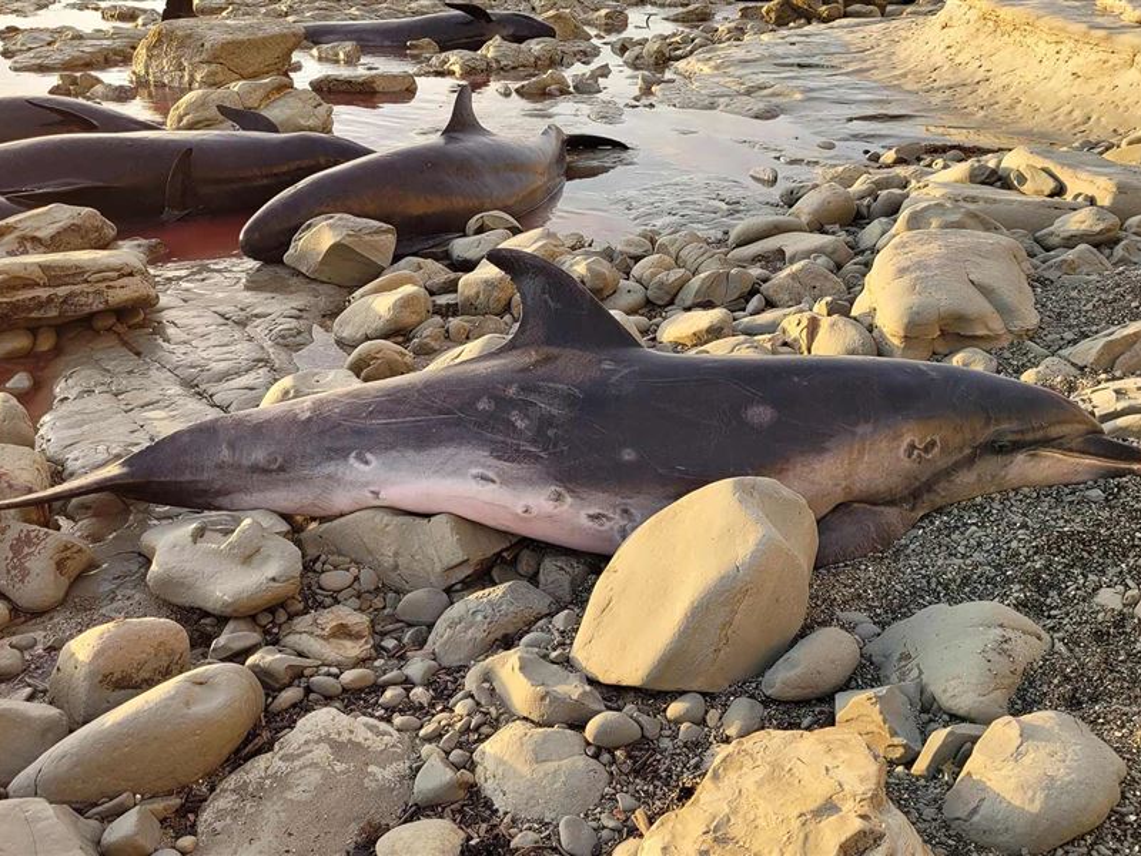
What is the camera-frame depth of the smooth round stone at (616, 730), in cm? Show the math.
Edge pixels: (584, 730), (642, 730)
Physical span across the line of sight ≈ 15.4 cm
Apparent span = 642 - 584 = 58 px
Focal length ≈ 1070 px
Distance from the camera = focal length × physical span / apparent span = 1070 × 15.4 / 58 = 284.1 cm
